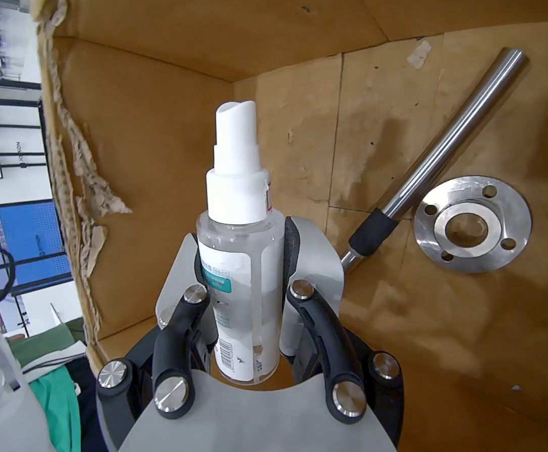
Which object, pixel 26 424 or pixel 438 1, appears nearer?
pixel 438 1

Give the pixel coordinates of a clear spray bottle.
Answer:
(235,188)

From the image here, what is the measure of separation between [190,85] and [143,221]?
0.12 metres

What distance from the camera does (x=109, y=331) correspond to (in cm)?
19.0

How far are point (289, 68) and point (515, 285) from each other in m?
0.22

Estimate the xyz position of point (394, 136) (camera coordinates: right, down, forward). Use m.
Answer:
(0.081, -0.060, 0.163)

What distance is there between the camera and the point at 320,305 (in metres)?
0.08

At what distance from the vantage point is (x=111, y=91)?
0.528 feet

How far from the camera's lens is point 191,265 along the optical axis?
9.7cm

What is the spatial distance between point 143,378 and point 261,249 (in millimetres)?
56

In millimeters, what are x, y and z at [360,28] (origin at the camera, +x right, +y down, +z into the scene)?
(51, -118, 140)

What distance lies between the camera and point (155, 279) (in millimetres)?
209

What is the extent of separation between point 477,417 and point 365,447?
164mm

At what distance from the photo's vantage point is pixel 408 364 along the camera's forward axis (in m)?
0.19

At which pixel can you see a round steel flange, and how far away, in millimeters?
(472, 224), 145 millimeters

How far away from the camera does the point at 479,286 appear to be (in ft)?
0.48

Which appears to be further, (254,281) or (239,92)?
(239,92)

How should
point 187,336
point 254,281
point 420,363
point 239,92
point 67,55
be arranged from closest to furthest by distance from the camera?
1. point 187,336
2. point 254,281
3. point 67,55
4. point 420,363
5. point 239,92

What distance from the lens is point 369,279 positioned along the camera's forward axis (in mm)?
193
